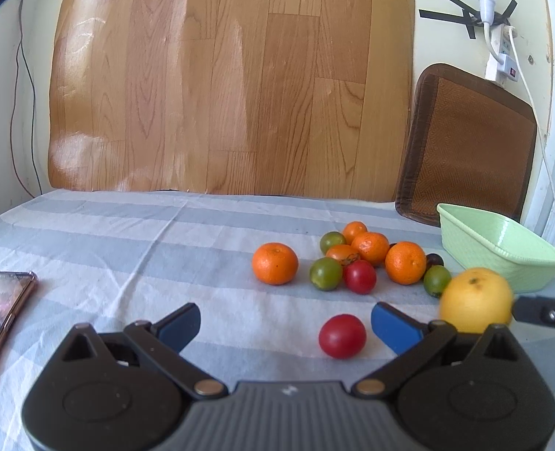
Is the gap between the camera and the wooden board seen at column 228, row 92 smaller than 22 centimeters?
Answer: No
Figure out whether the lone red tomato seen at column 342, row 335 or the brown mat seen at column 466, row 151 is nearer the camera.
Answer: lone red tomato
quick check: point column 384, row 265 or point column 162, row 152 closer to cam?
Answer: point column 384, row 265
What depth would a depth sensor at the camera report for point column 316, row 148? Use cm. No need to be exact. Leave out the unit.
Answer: 47
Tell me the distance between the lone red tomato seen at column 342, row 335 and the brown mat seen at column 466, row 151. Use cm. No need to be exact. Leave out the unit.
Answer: 49
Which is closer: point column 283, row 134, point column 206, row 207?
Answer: point column 206, row 207
